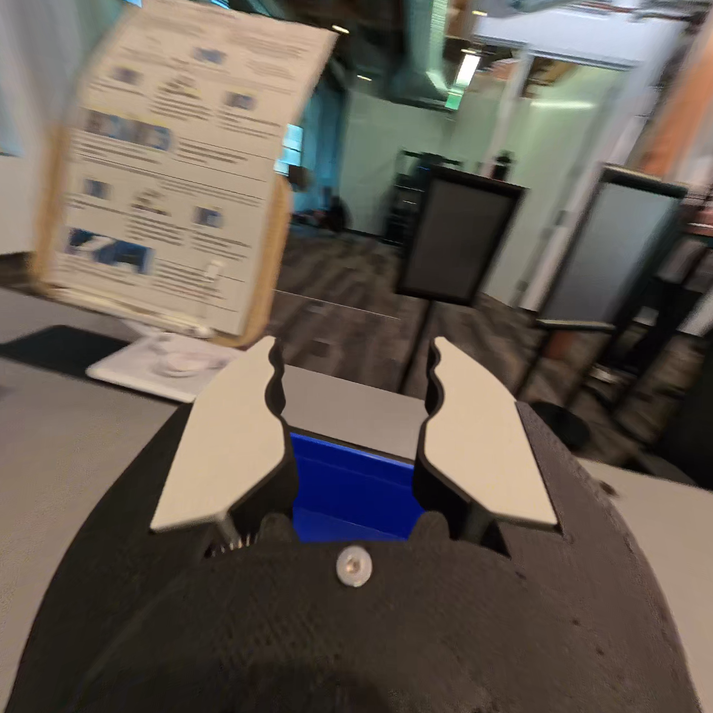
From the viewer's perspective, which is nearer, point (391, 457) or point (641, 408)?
point (391, 457)

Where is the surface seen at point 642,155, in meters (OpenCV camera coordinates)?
(1.935, -1.369, 2.036)

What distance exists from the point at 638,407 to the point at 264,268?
9.512ft

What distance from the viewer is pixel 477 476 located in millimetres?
69

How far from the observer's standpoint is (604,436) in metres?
1.83

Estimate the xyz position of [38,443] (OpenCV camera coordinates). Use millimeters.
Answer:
(-384, 104, 370)

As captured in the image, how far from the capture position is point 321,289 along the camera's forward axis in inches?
129.34

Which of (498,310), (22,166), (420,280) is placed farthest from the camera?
(498,310)

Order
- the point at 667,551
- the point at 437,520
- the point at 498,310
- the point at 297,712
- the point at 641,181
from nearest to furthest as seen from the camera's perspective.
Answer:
1. the point at 297,712
2. the point at 437,520
3. the point at 667,551
4. the point at 641,181
5. the point at 498,310

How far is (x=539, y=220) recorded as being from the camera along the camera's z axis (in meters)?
3.53

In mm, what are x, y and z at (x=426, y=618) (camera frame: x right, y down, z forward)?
(10, 38, 45)

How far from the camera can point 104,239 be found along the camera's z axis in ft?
1.32

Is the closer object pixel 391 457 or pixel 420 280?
pixel 391 457

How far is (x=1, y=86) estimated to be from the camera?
2.18 metres

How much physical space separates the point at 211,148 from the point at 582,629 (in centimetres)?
49.6

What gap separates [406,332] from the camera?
8.726ft

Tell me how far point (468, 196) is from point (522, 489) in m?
0.80

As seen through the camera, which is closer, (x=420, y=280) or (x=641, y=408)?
(x=420, y=280)

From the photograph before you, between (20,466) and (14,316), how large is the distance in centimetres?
41.2

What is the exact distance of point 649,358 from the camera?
5.963ft

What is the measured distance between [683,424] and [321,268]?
147.37 inches

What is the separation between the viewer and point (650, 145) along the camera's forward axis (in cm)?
198.2

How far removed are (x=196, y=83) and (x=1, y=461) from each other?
1.661 ft
